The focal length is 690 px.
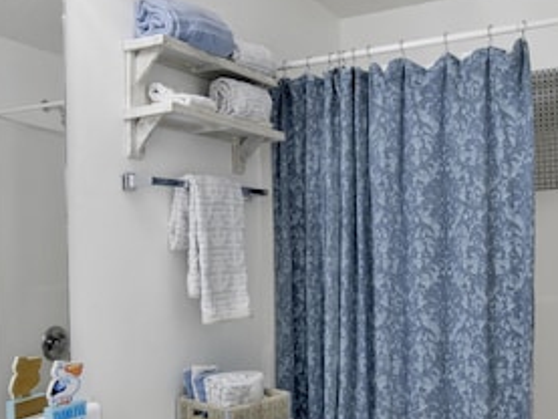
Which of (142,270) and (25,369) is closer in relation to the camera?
(25,369)

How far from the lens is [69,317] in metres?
1.66

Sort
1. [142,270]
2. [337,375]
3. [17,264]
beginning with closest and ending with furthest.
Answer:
[17,264], [142,270], [337,375]

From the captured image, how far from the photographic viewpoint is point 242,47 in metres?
2.13

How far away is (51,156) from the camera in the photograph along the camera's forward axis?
5.34 feet

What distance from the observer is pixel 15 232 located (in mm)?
1527

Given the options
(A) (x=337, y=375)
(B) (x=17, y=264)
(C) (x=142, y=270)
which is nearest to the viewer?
(B) (x=17, y=264)

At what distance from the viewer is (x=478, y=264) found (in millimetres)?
2069

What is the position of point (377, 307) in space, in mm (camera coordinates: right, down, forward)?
(318, 318, 2219)

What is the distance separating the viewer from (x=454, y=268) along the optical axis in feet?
6.95

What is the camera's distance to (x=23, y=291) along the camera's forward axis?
60.5 inches

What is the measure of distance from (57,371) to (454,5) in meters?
2.25

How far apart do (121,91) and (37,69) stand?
285 mm

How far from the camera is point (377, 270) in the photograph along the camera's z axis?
87.6 inches

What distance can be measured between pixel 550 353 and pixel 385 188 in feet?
3.83

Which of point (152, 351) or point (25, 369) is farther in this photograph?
point (152, 351)

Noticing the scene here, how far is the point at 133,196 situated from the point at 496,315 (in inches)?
44.6

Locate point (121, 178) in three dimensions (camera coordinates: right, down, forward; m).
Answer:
(-0.42, -0.08, 1.84)

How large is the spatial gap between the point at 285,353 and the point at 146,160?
0.93m

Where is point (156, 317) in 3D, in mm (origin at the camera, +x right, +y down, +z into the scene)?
(-353, 310, 1951)

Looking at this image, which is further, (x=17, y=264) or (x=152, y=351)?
(x=152, y=351)

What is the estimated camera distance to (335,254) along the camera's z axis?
232 centimetres

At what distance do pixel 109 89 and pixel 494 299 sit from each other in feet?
4.19
